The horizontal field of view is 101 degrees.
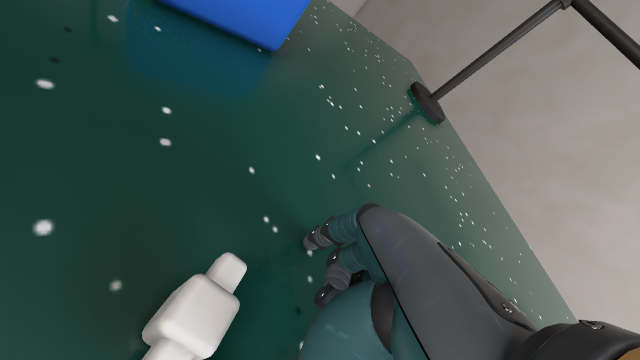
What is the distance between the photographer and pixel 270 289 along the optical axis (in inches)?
7.18

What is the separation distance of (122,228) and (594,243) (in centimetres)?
240.7

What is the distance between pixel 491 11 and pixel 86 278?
2.83 meters

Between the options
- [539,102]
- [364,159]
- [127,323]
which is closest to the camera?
[127,323]

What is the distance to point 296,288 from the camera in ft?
0.64

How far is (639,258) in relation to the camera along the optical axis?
5.046ft

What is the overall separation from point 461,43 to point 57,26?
270.8 cm

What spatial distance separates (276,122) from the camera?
0.918 ft

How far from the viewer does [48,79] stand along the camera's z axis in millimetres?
159

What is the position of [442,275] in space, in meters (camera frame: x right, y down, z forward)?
(0.039, 0.030, 0.084)

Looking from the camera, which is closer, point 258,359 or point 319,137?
point 258,359

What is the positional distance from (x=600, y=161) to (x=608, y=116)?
0.914ft

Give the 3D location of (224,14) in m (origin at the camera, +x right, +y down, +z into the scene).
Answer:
(-0.100, -0.173, 0.279)

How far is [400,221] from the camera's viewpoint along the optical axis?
0.386ft

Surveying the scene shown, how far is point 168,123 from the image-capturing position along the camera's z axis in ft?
0.65

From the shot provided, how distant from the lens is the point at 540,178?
1863 mm

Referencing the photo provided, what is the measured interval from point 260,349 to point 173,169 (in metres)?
0.13

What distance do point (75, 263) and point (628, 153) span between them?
7.998 ft

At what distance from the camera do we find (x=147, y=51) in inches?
8.57

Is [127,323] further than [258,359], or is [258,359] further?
[258,359]

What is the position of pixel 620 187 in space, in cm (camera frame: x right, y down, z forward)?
(180.4, 4.5, 159.8)

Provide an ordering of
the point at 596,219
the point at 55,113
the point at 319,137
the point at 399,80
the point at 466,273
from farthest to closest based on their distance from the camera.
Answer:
the point at 596,219
the point at 399,80
the point at 319,137
the point at 55,113
the point at 466,273

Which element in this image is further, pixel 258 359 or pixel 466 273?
pixel 258 359
